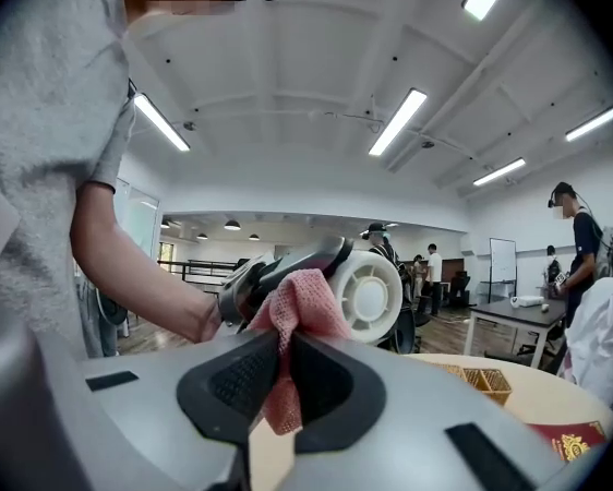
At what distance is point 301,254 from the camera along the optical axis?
0.123 meters

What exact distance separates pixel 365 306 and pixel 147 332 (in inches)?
114.50

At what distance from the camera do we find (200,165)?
3.240 metres

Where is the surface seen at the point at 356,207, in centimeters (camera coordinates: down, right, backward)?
(-82.1, 109.2, -352.8)

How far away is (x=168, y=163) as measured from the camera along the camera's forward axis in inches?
118.80

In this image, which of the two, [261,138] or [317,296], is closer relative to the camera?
[317,296]

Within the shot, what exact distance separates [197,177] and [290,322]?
4.351 metres

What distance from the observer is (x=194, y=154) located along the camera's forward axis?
10.602 ft

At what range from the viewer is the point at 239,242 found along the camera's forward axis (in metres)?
4.725

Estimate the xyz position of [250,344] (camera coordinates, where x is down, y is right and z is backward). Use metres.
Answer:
(0.051, -0.028, -0.074)

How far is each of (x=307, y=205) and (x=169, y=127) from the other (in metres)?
2.820

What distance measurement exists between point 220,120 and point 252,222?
2.865m

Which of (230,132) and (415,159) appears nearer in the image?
(230,132)

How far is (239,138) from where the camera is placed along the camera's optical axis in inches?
119.91

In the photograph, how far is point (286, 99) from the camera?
2.263 m

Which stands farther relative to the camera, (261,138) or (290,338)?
(261,138)

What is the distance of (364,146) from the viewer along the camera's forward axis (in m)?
3.222
